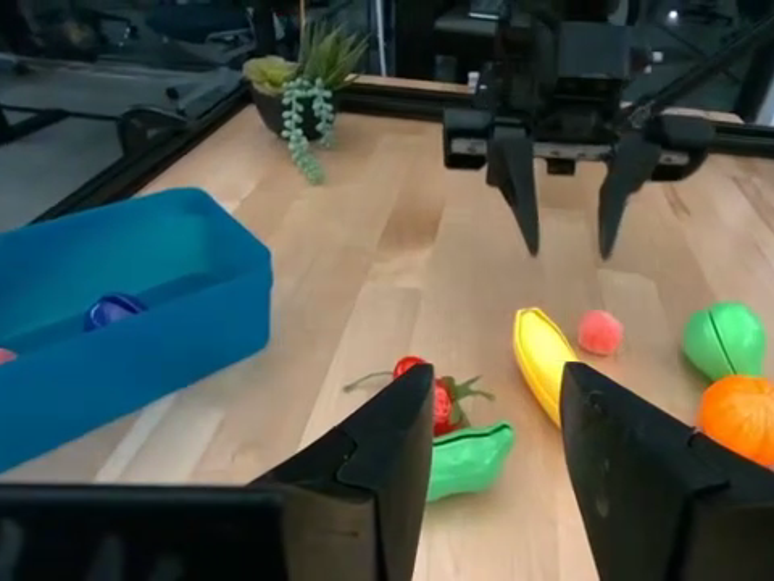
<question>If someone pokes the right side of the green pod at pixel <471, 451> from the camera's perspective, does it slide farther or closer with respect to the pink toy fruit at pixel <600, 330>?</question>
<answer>Farther</answer>
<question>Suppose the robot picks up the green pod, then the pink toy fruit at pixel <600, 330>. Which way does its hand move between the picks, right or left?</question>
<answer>Right</answer>
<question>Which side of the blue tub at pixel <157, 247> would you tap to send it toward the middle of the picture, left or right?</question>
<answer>Left</answer>
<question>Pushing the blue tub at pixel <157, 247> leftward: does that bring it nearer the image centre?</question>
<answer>No</answer>
